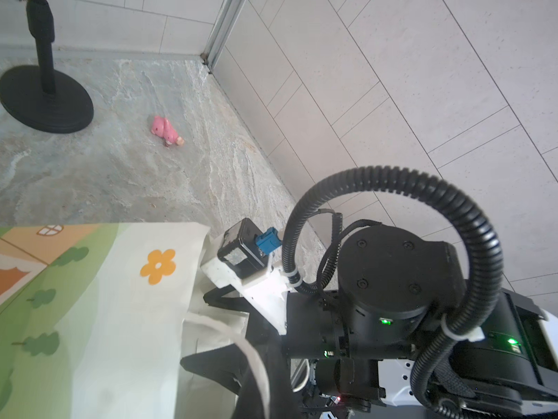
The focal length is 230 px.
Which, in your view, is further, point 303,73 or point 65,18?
point 303,73

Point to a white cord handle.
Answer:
(253, 355)

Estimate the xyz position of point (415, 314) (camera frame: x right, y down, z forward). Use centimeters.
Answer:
(8.2, 5.9, 14.2)

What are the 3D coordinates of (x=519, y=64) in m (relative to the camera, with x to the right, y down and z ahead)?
(0.383, -0.215, 0.415)

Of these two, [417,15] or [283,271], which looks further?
[417,15]

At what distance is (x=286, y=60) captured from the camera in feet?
1.940

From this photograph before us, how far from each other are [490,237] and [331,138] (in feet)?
1.726

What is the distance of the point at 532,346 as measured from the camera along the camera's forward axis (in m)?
0.198

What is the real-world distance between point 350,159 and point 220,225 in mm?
350

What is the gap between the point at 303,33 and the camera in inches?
21.71

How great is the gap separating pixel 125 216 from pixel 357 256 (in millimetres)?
373

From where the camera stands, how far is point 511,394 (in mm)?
176

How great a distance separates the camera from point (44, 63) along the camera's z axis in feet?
1.050

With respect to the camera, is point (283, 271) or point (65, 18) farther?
point (65, 18)

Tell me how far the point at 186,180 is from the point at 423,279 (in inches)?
17.23

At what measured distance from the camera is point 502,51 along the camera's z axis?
41.8 centimetres

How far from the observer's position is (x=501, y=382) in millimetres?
175

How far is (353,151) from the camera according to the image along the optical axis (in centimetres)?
58.6
